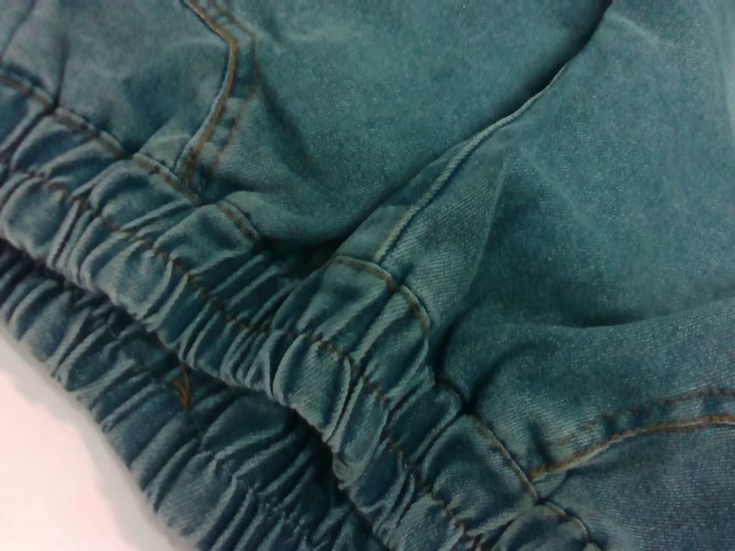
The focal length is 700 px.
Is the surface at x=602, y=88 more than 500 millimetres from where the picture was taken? no
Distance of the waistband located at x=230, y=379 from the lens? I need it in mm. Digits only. 184
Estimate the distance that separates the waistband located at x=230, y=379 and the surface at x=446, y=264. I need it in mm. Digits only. 67
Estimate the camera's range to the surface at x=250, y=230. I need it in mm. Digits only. 192
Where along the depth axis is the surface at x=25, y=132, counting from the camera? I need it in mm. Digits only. 194
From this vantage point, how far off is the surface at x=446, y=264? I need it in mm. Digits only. 196
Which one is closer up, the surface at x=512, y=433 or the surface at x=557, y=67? surface at x=512, y=433
